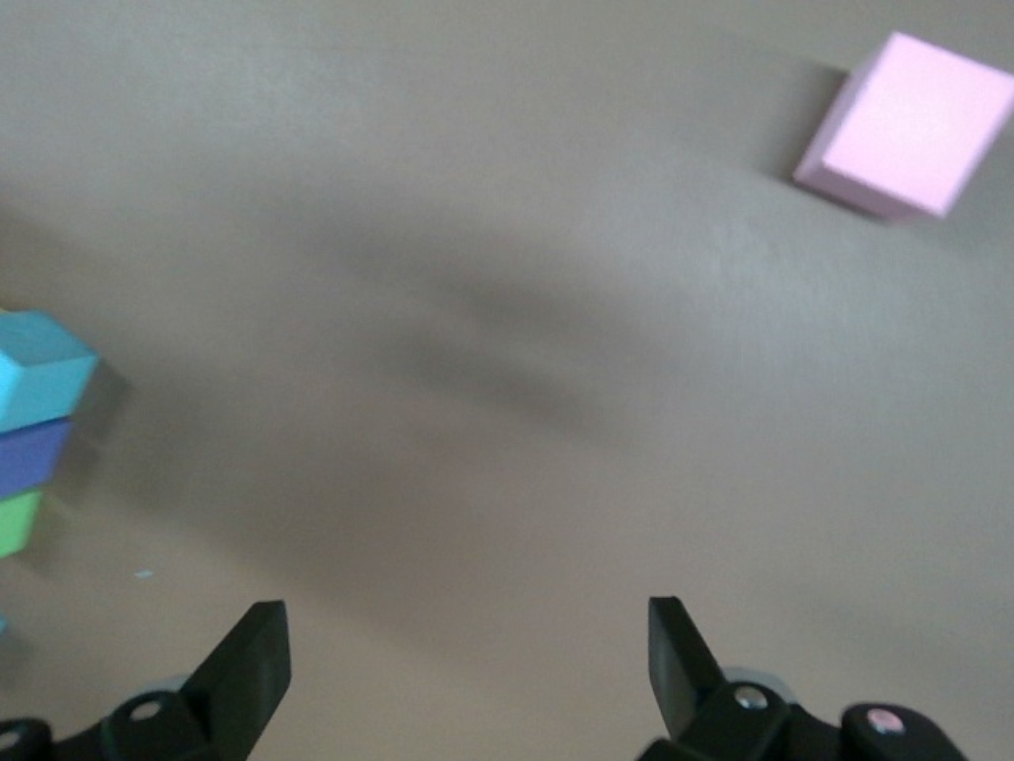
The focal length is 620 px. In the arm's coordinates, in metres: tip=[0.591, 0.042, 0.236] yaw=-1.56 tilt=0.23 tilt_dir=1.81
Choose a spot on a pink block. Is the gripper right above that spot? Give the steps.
Pink block: pixel (907, 133)
Going straight down, the gripper lands at: (572, 415)
Gap right in the picture ≈ 0.160 m
Gap up in the picture ≈ 0.150 m
Picture right, in the arm's axes = (cos(yaw), sin(yaw)) = (cos(-1.56), sin(-1.56)) = (0.011, -1.000)
Picture up, in the arm's axes = (-sin(yaw), cos(yaw)) = (1.000, 0.011)
Move = gap right × picture right + gap up × picture up = 0.160 × (0.011, -1.000) + 0.150 × (1.000, 0.011) = (0.152, -0.158) m
Target = tip + move = (0.591, 0.042) + (0.152, -0.158) = (0.743, -0.116) m
Length of the move = √(0.152² + (-0.158)²) = 0.219 m
Lined up (within 0.02 m)? 0.219 ≥ 0.02, so no
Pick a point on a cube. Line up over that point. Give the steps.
Cube: pixel (48, 363)
Going straight down, the gripper lands at: (572, 415)
Gap right in the picture ≈ -0.365 m
Gap up in the picture ≈ 0.033 m
Picture right, in the arm's axes = (cos(yaw), sin(yaw)) = (cos(-1.56), sin(-1.56)) = (0.011, -1.000)
Picture up, in the arm's axes = (-sin(yaw), cos(yaw)) = (1.000, 0.011)
Move = gap right × picture right + gap up × picture up = -0.365 × (0.011, -1.000) + 0.033 × (1.000, 0.011) = (0.029, 0.365) m
Target = tip + move = (0.591, 0.042) + (0.029, 0.365) = (0.620, 0.407) m
Length of the move = √(0.029² + 0.365²) = 0.366 m
Lined up already (within 0.02 m)? 0.366 ≥ 0.02, so no
